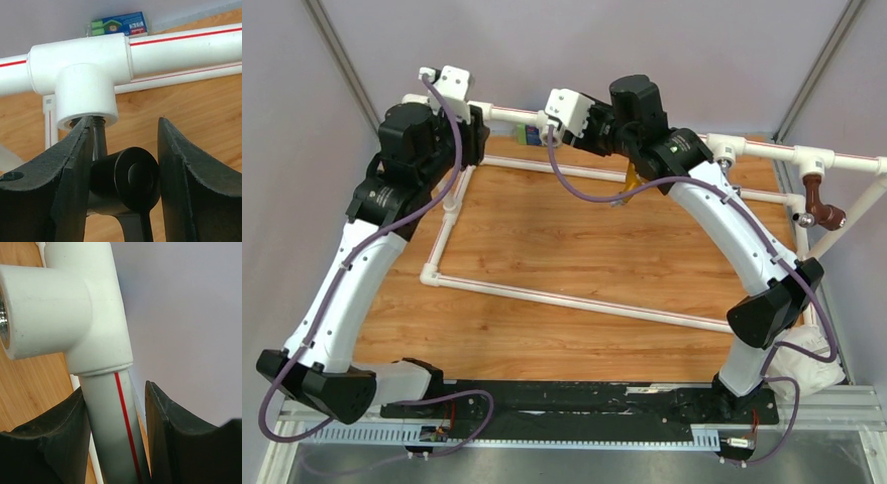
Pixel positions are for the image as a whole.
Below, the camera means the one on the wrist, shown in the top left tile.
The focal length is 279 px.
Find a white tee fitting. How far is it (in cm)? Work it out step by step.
Position in the image: (87, 84)
Edge pixels: (34, 89), (131, 77)
Apparent span = √((131 − 34)² + (89 − 77)²) = 98 px
Physical span ≈ 6.1 cm
Depth = focal length × physical span ÷ apparent span = 279 × 6.1 ÷ 98 = 17.4 cm
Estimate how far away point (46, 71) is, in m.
0.167
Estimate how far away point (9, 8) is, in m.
0.533
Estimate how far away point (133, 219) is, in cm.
12.1
